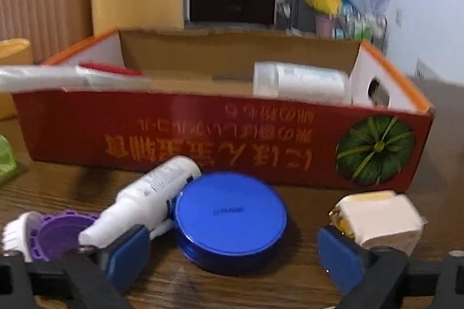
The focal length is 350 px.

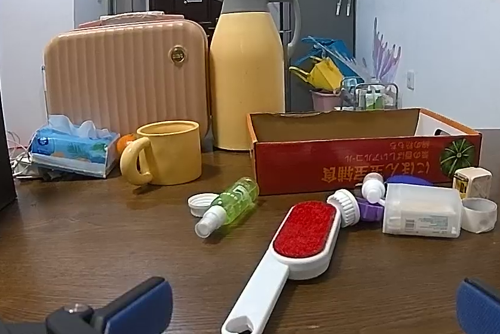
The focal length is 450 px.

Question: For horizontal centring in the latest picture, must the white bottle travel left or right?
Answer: left

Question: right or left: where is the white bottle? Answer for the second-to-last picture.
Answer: left

